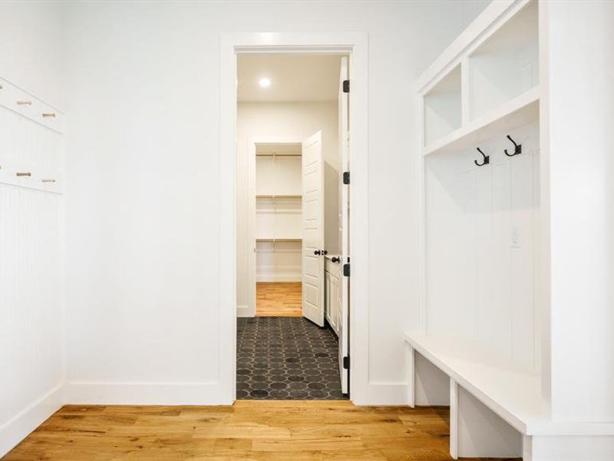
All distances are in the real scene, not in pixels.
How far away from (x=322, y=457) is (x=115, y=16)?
295 centimetres

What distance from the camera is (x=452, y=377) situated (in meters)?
1.99

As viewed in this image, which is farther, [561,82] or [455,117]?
[455,117]

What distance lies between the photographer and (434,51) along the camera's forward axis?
8.69 ft

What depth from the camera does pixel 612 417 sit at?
154 cm

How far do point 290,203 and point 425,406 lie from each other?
19.6 feet

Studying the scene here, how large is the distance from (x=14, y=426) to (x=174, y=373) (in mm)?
890

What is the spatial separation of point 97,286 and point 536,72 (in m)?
2.79

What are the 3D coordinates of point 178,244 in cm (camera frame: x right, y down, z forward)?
(-86, 10, 252)

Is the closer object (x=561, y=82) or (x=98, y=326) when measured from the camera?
(x=561, y=82)

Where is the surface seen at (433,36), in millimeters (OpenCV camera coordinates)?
(825, -1283, 2654)

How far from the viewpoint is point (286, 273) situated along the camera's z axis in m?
8.34

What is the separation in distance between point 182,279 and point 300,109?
11.8 ft

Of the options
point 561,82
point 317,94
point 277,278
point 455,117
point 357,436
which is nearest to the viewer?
point 561,82

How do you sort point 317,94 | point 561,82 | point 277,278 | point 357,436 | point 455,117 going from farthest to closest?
point 277,278
point 317,94
point 455,117
point 357,436
point 561,82

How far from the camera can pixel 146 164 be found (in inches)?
98.7

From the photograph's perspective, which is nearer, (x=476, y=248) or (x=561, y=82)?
(x=561, y=82)

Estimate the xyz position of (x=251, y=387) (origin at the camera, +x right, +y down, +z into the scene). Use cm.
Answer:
(-41, 114, 280)

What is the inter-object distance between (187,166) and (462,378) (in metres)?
1.99

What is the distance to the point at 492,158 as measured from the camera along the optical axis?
89.1 inches

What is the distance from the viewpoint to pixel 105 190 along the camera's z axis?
248cm

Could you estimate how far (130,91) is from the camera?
250cm

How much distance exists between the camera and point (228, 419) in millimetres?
2324
